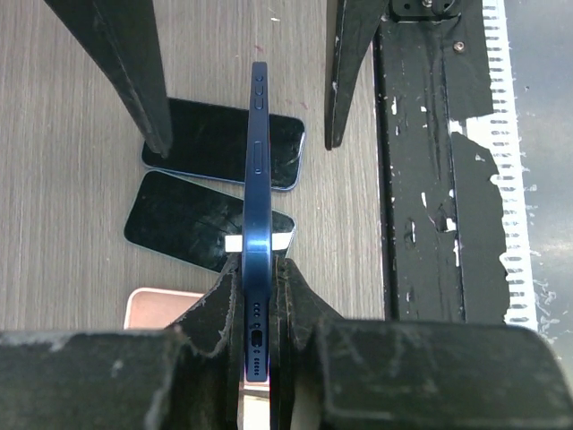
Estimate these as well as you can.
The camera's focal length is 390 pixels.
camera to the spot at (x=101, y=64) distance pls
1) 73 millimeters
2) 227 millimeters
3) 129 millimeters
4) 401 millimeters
3
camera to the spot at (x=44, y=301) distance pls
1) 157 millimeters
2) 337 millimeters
2
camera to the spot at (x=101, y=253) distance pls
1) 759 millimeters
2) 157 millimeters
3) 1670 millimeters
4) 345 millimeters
4
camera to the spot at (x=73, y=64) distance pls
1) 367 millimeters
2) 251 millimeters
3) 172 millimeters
1
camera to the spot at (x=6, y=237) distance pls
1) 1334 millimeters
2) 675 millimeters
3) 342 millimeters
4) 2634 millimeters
3
